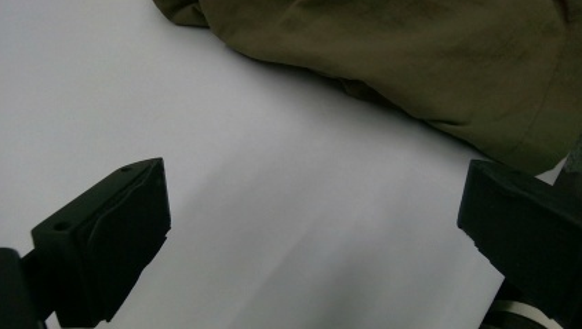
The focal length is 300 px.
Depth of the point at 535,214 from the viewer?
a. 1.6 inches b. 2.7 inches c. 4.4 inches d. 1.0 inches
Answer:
b
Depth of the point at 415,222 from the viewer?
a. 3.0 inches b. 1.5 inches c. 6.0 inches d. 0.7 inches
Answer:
c
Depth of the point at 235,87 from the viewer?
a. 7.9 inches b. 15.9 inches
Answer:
a
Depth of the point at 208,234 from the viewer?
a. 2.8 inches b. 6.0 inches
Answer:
b
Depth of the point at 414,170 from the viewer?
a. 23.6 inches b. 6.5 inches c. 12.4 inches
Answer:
b
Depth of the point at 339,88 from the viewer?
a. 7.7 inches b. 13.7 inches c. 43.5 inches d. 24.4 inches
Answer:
a
